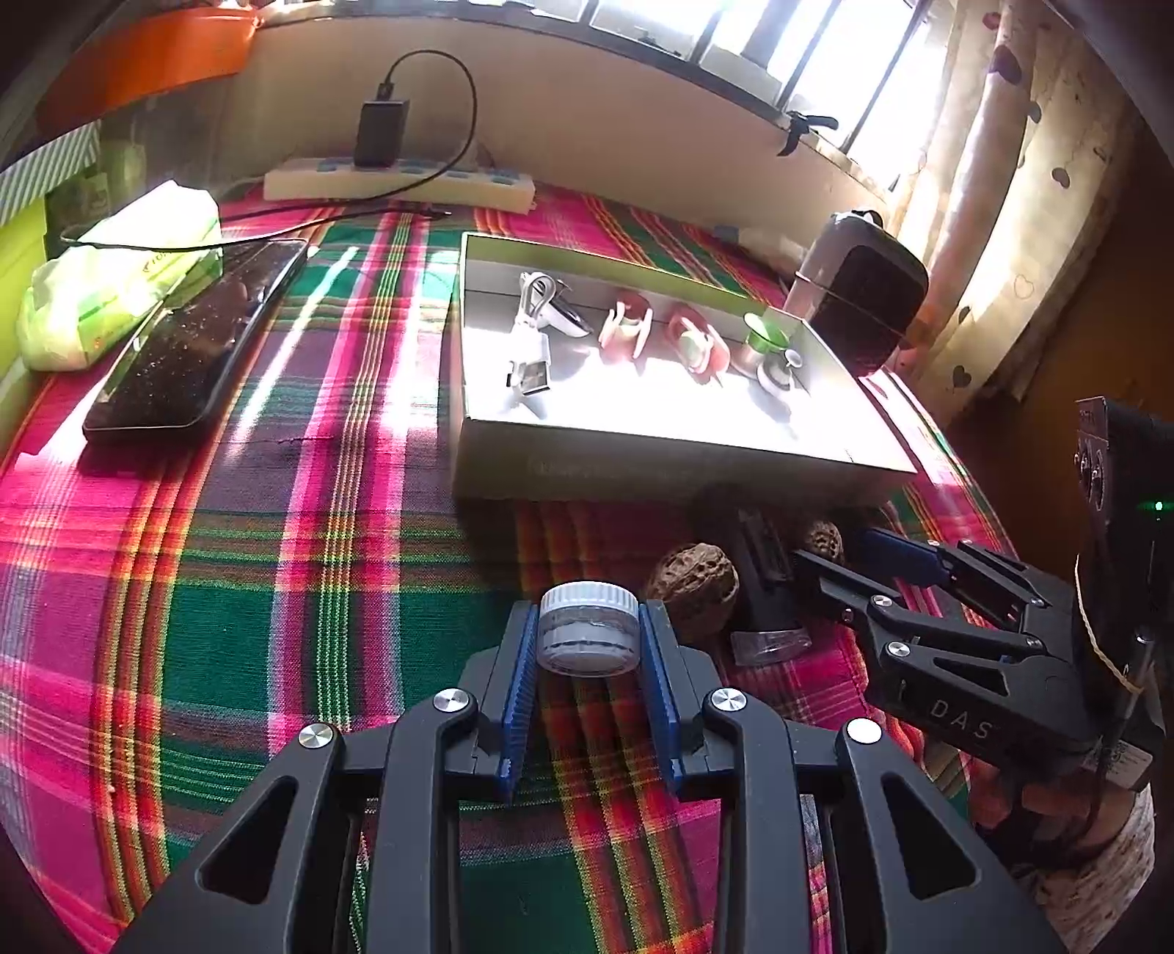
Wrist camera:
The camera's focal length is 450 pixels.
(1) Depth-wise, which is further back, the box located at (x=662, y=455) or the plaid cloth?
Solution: the box
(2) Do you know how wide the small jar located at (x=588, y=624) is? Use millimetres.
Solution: 26 mm
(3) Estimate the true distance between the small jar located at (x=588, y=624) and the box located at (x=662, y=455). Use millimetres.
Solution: 63 mm
